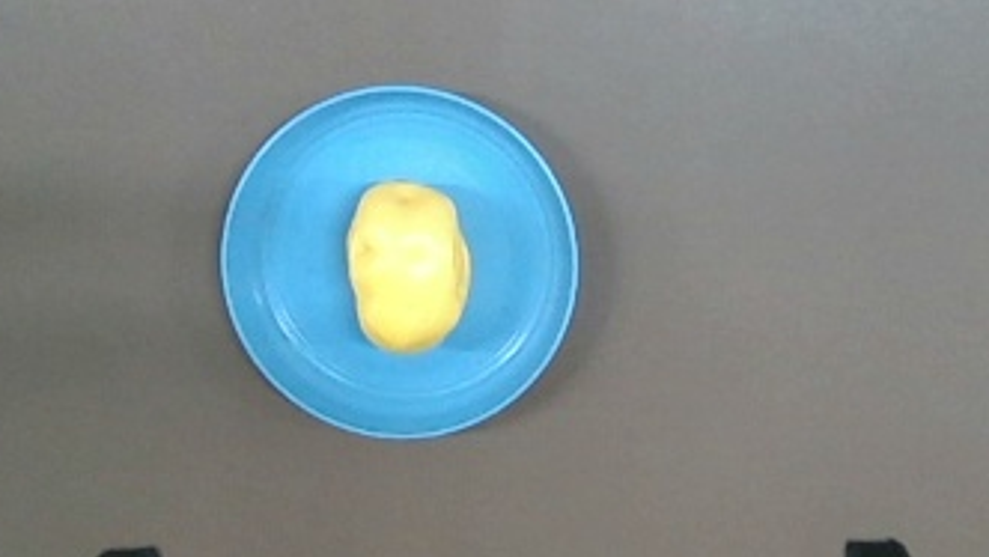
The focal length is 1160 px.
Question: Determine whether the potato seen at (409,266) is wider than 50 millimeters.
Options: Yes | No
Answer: Yes

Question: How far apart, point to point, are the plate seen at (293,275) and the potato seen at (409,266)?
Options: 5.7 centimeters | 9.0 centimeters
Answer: 9.0 centimeters

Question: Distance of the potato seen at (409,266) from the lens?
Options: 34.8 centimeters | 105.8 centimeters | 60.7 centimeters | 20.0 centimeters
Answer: 60.7 centimeters

